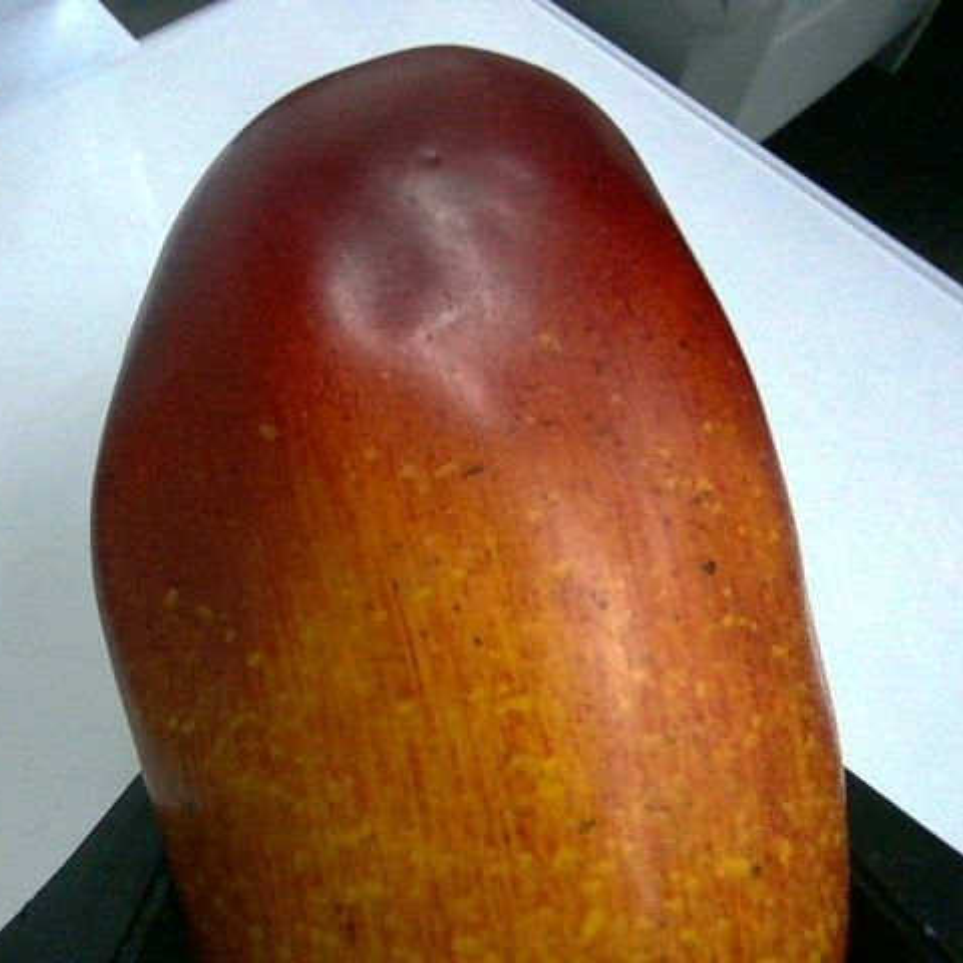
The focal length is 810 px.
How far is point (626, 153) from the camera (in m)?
0.075
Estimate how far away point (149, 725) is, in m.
0.065
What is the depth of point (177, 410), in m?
0.064
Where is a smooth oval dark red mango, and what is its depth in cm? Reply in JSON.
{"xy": [454, 606], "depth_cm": 5.6}
